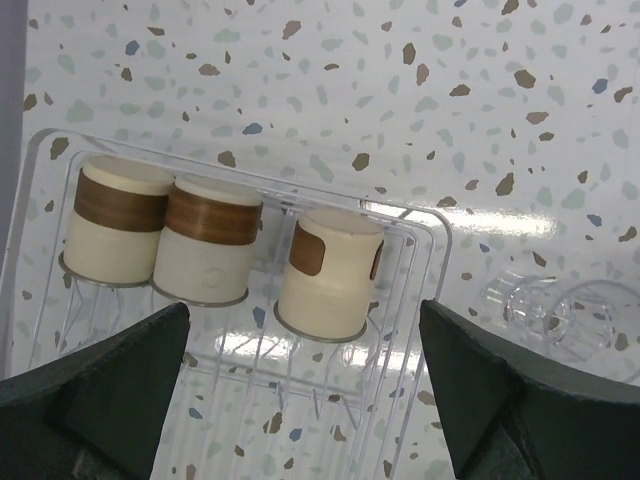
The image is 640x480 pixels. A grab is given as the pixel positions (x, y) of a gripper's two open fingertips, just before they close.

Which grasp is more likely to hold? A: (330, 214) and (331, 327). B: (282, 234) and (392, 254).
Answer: B

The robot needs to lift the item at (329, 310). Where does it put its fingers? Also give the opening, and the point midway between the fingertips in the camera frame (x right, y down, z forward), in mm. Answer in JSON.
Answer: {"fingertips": [[275, 263], [387, 278]], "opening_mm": 87, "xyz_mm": [4, 21, 299]}

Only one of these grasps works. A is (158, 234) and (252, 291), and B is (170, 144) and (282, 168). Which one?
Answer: A

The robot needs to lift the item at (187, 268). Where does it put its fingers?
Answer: [[154, 228], [265, 252]]

